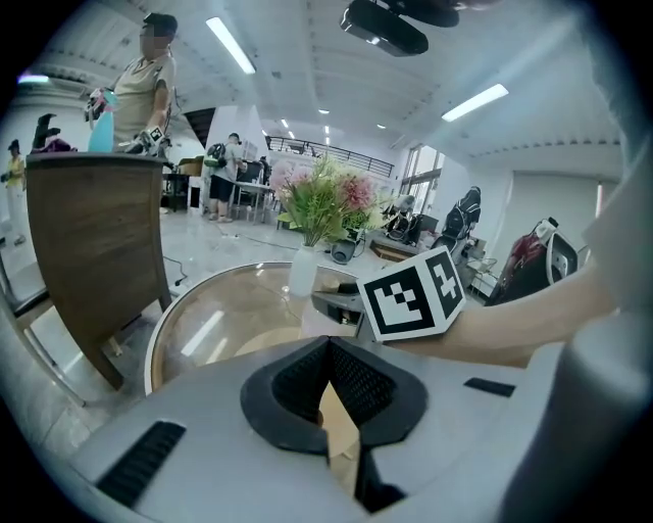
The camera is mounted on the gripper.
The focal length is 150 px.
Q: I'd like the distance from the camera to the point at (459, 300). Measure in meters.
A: 0.119 m.
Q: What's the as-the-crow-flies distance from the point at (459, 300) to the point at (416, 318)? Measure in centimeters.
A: 5.5 cm.
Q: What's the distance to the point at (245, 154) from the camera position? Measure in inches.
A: 142.3 in.
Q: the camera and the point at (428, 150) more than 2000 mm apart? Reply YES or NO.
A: YES.
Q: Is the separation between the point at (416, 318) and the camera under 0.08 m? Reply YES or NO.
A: NO.
